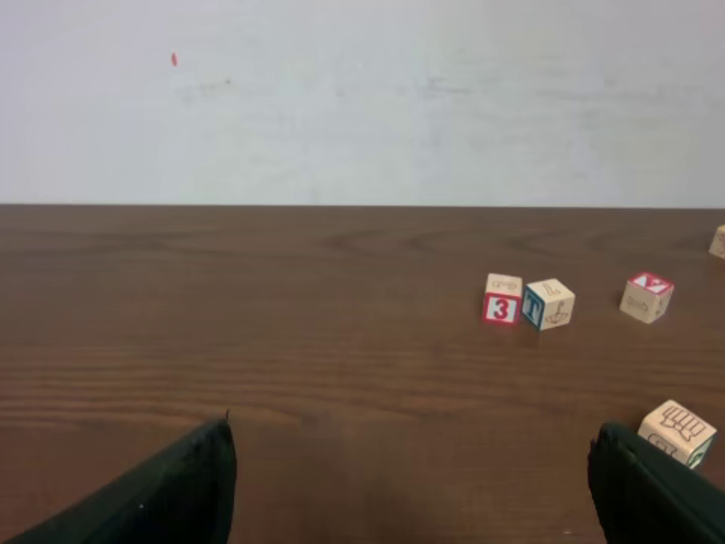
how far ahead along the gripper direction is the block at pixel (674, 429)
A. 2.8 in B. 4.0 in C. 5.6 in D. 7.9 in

C. 5.6 in

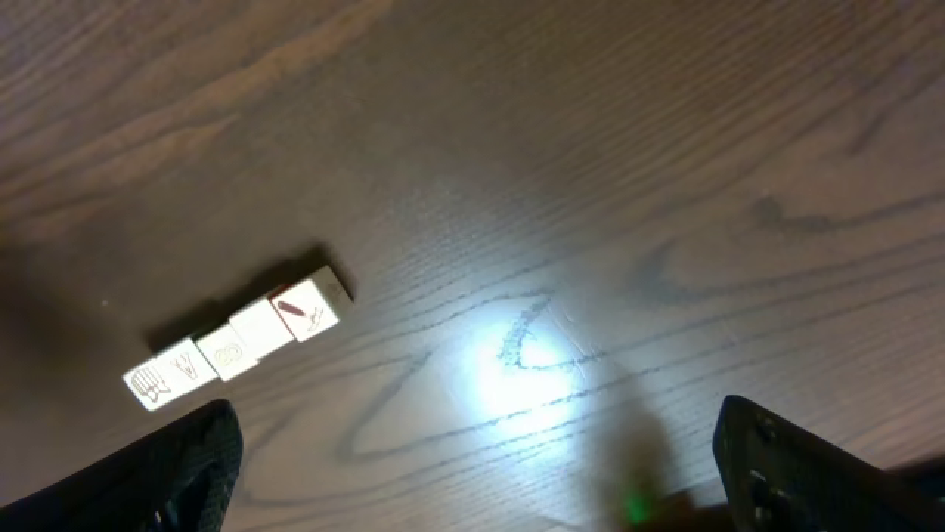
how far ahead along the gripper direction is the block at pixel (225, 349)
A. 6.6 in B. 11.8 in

A. 6.6 in

